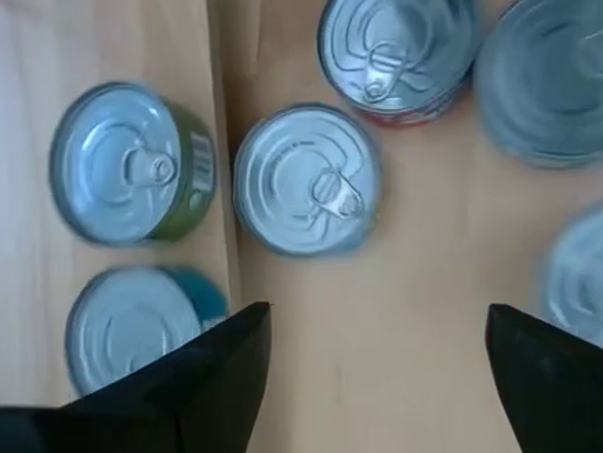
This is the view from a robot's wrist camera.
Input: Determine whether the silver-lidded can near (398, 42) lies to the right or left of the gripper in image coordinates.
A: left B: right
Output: B
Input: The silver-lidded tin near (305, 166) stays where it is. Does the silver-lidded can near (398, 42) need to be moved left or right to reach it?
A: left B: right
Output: A
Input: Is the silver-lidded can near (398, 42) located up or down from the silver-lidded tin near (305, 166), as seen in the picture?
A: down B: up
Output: B
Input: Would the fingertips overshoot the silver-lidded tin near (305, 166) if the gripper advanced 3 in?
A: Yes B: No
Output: B
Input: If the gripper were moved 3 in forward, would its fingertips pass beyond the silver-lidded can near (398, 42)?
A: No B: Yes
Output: A
